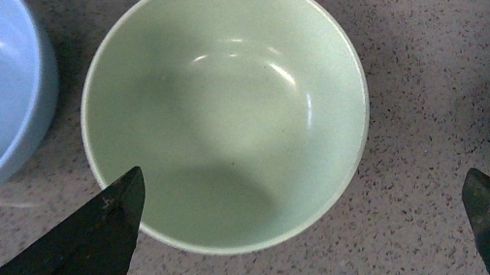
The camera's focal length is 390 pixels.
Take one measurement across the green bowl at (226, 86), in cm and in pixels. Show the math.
Actual size ≈ 12.8 cm
Edges: (130, 10), (322, 214)
Size in the image = √((322 - 130)² + (214 - 10)²) = 280 px
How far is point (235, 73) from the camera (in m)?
0.231
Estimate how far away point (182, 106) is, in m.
0.231
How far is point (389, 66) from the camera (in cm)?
23.8
